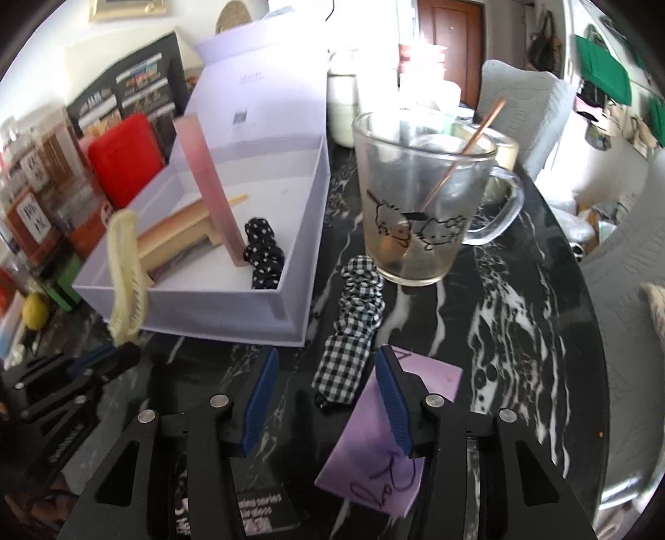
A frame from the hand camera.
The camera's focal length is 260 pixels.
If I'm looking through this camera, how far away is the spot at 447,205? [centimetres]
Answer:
Roughly 11.7 centimetres.
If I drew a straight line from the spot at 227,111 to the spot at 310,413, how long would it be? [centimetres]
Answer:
Close to 36.2 centimetres.
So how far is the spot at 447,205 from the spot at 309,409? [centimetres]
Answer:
I'd say 13.7 centimetres.
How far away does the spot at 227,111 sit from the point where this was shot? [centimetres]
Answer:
I'd say 27.1 centimetres.
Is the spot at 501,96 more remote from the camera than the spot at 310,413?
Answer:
yes
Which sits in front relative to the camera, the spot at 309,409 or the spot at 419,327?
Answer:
The spot at 309,409 sits closer.
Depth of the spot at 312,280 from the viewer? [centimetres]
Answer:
Its depth is about 19.3 centimetres.
